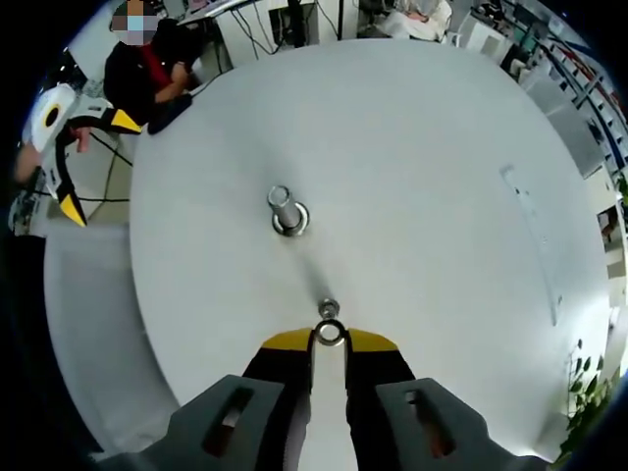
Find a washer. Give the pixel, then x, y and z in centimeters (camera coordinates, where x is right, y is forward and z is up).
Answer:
(331, 333), at (0.6, 12.2, -5.8)

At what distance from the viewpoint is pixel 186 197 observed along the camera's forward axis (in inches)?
8.97

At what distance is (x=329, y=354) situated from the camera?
0.592 feet

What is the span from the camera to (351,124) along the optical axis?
0.243 m

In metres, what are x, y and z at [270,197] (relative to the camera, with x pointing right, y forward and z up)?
(-0.038, 0.149, 0.032)

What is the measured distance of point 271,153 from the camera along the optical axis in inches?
9.27

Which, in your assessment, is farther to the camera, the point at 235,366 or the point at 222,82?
the point at 222,82

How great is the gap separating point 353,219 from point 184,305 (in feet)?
0.706

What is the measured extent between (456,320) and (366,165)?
8.04 inches

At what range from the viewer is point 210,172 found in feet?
0.769

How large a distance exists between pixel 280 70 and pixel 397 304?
420mm

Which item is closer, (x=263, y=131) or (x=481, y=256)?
(x=481, y=256)

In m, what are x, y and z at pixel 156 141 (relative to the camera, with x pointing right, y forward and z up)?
(-0.308, 0.264, 0.185)

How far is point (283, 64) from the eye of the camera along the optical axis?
29.1cm

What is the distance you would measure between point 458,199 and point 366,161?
0.125m

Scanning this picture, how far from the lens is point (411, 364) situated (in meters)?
0.174

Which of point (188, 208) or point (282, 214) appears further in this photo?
point (188, 208)

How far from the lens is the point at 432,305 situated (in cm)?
18.7

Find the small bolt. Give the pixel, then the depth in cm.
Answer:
(326, 309), 18.3 cm
